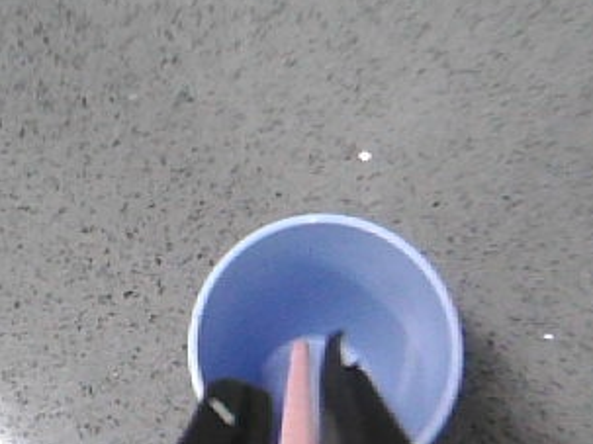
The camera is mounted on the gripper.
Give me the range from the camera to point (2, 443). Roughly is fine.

370 mm

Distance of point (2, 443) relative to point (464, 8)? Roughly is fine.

271 mm

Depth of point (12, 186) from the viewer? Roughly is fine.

405 mm

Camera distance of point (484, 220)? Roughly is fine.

405 mm

